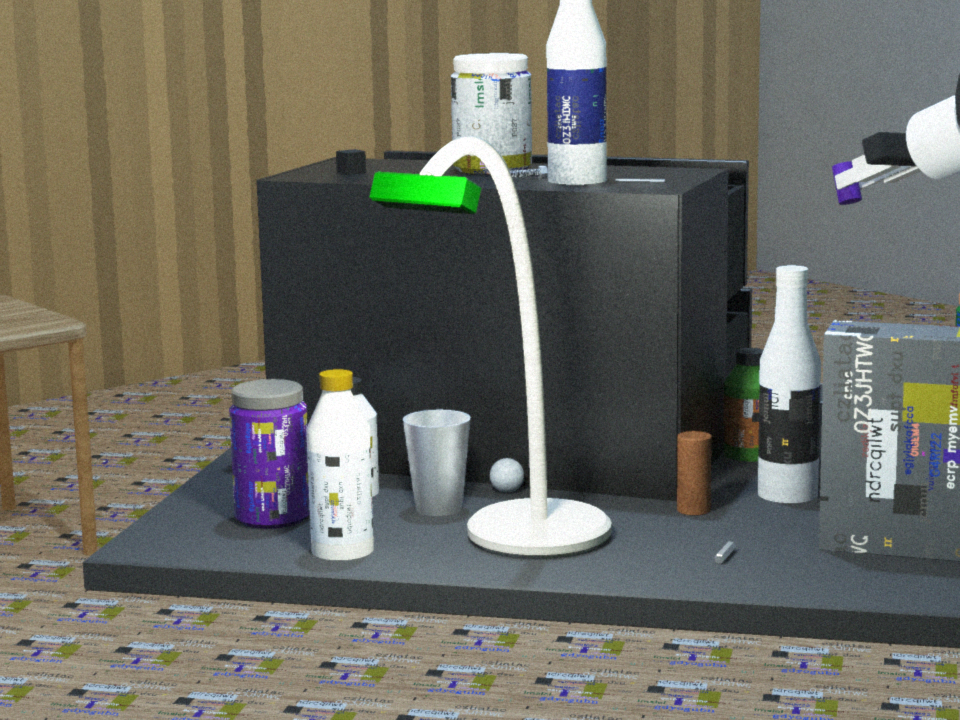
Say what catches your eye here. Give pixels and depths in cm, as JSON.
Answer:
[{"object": "cylinder", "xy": [694, 473], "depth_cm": 181.9}]

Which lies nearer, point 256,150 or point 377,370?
point 377,370

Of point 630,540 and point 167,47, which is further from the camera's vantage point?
point 167,47

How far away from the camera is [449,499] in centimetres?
184.0

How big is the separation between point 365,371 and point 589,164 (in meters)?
0.321

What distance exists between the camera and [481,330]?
1.909m

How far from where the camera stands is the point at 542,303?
1.878 meters

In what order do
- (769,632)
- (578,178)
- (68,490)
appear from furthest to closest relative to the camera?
(68,490) → (578,178) → (769,632)

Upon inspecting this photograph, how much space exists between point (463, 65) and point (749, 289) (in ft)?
1.453

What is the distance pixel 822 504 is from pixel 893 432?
95 millimetres

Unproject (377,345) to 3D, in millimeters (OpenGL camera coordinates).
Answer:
(-107, 15, -1955)

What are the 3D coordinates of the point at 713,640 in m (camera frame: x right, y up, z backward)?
(0.396, -0.476, -3.183)

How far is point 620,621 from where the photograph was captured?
5.341 feet

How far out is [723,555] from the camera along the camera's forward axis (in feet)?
5.550

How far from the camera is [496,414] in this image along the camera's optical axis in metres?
1.924

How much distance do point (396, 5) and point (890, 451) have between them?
387.2 cm

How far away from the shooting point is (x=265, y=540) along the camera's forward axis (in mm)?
1781

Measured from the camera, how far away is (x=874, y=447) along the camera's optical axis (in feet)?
5.530
